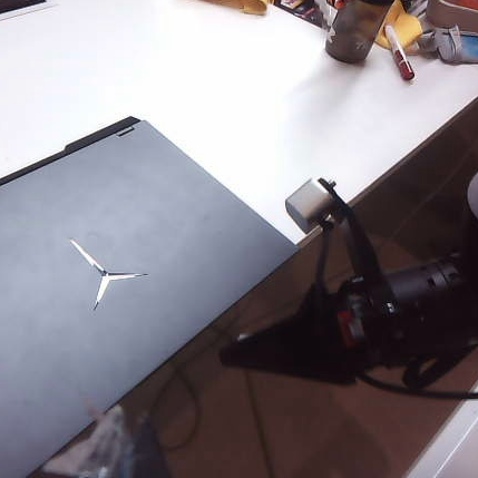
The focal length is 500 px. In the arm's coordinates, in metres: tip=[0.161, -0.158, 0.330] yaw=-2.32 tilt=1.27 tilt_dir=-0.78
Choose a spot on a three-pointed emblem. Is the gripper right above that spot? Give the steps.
Three-pointed emblem: at (105, 276)
Where the gripper would land: below the image
Error right in the image ≈ -0.033 m
Error up in the image ≈ 0.251 m
Image right, in the arm's axes = (cos(yaw), sin(yaw)) = (cos(-2.32), sin(-2.32)) = (-0.681, -0.732)
Image up, in the arm's axes = (-sin(yaw), cos(yaw)) = (0.732, -0.681)
Move = error right · image right + error up · image up = -0.033 · (-0.681, -0.732) + 0.251 · (0.732, -0.681) = (0.206, -0.147) m
New position = tip + move = (0.161, -0.158) + (0.206, -0.147) = (0.367, -0.305) m
Length of the move = √(0.206² + (-0.147)²) = 0.253 m
Lined up (within 0.02 m)? 0.253 ≥ 0.02, so no
